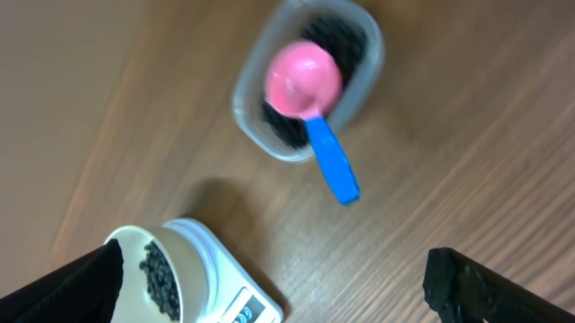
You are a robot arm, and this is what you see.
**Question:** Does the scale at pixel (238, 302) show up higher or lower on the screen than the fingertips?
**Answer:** In the image, the scale at pixel (238, 302) appears lower than the fingertips.

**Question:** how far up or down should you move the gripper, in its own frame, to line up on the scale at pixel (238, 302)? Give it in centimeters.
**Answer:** The gripper should go 28.5 centimeters down.

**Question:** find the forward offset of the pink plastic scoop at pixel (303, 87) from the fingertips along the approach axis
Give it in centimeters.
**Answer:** 24.5 centimeters from the fingertips.

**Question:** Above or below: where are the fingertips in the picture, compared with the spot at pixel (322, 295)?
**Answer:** The fingertips appear above the spot at pixel (322, 295) in the picture.

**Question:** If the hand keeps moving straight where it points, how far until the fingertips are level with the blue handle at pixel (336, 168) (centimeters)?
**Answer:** About 17.1 centimeters.

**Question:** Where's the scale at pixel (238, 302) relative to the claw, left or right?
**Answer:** For the scale at pixel (238, 302), it's left.

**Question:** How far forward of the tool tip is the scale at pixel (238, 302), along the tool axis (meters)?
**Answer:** 0.217 meters along the approach axis.

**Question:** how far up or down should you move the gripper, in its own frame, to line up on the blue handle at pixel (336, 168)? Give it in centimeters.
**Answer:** The gripper should go 6.3 centimeters down.

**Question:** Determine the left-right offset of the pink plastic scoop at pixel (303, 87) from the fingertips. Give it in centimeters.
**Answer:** 2.3 centimeters to the right, more or less.

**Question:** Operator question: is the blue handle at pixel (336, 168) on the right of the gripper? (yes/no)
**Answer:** Yes.

